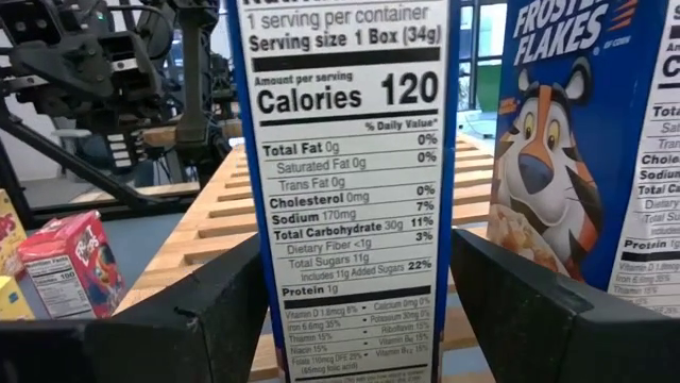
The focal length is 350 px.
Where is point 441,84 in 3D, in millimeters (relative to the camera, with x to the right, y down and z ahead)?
(19, -19, 63)

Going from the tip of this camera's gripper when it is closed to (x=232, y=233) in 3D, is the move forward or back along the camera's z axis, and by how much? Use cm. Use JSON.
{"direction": "forward", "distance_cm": 9.3}

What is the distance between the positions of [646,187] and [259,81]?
85mm

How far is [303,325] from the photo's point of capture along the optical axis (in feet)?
0.266

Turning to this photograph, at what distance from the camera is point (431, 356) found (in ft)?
0.288

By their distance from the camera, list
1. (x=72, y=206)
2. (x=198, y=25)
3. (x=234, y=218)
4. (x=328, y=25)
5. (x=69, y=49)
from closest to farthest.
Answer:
(x=328, y=25) < (x=234, y=218) < (x=69, y=49) < (x=198, y=25) < (x=72, y=206)

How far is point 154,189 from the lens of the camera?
0.760 meters

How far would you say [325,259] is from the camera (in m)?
0.075

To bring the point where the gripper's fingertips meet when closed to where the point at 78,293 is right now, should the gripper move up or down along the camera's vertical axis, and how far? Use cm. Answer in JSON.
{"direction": "down", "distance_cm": 8.4}

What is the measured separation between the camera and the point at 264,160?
67 millimetres

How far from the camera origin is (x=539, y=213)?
110 millimetres

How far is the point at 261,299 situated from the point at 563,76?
0.102m

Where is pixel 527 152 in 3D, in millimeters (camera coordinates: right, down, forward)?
(64, -12, 115)

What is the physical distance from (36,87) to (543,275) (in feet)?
1.419

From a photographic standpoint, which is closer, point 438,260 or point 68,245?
point 438,260

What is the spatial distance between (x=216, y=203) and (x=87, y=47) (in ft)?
0.713

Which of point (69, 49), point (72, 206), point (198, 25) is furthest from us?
point (72, 206)

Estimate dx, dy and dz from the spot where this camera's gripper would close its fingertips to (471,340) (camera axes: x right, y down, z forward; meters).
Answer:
(0.034, 0.033, 0.005)

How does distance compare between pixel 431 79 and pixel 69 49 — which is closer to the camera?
pixel 431 79

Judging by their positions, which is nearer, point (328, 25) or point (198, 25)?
point (328, 25)

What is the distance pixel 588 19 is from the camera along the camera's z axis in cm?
8.4

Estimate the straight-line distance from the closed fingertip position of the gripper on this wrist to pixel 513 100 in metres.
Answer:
0.074

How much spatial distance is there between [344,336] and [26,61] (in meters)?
0.329

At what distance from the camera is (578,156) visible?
90mm

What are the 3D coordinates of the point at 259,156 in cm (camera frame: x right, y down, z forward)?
(-1.5, -0.6, 6.7)

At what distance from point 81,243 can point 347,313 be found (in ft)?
1.194

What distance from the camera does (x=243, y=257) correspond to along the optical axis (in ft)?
0.268
